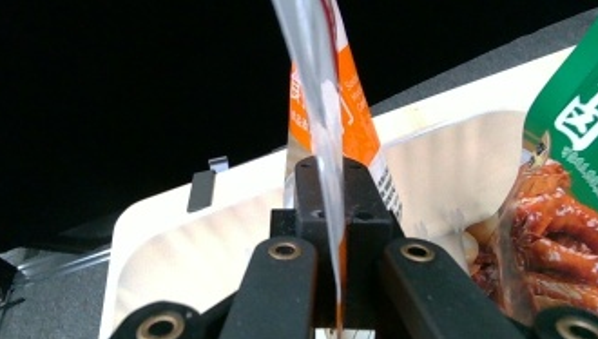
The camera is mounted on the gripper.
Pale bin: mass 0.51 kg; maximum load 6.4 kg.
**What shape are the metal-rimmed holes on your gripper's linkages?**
Round

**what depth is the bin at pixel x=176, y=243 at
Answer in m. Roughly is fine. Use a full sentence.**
The estimated depth of the bin at pixel x=176, y=243 from the camera is 0.22 m.

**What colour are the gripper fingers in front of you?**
Black

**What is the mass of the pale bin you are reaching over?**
0.51 kg

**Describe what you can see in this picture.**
A black gripper is holding an orange and white snack packet with a clear edge over a pale bin, with a green package showing reddish food at the right.

